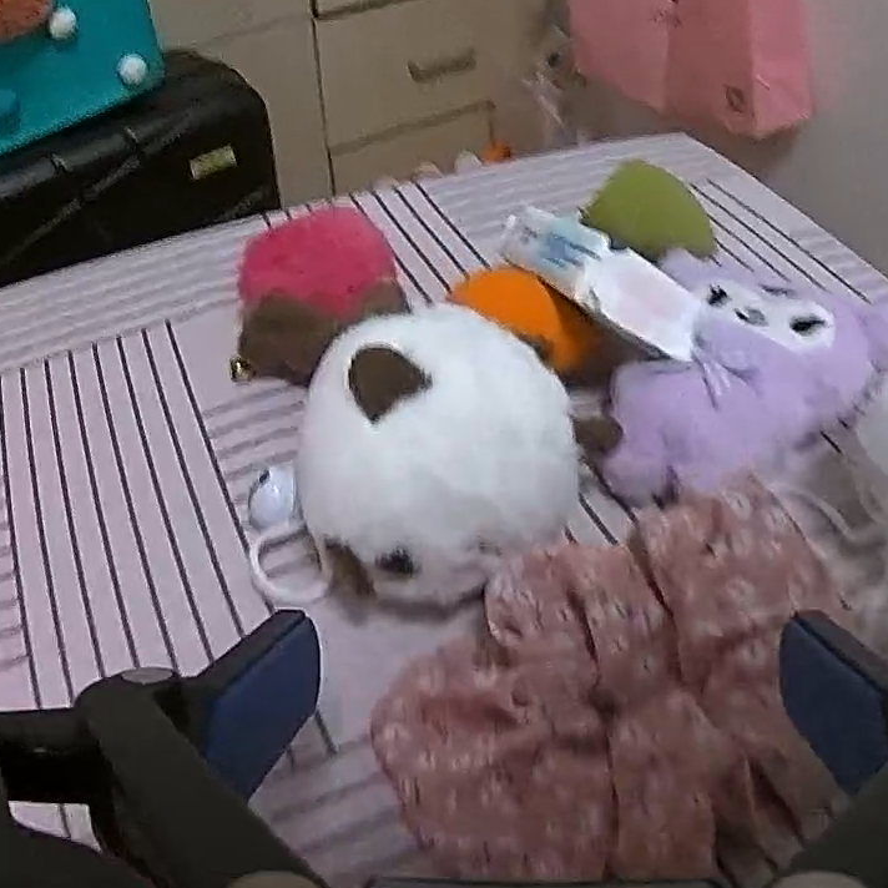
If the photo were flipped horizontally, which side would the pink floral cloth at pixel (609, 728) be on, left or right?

left

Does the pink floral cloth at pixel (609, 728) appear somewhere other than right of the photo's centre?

no

